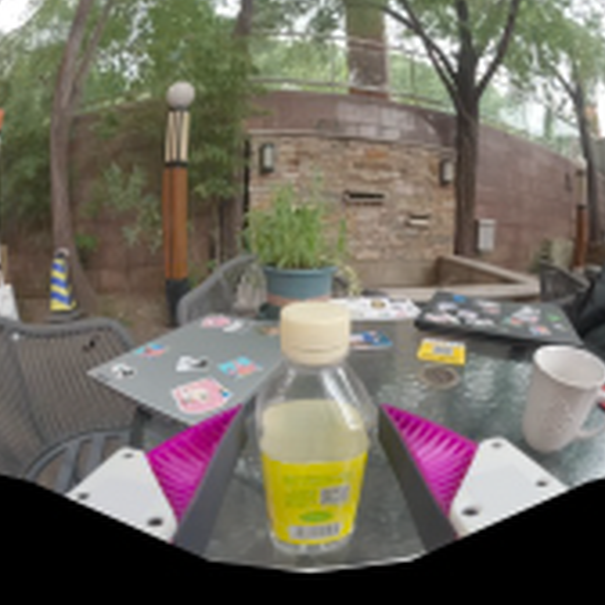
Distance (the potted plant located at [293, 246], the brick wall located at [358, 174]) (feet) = 10
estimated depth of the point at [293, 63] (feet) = 10
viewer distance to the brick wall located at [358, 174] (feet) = 11
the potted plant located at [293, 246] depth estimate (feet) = 2
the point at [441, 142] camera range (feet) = 11
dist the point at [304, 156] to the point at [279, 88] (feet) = 3
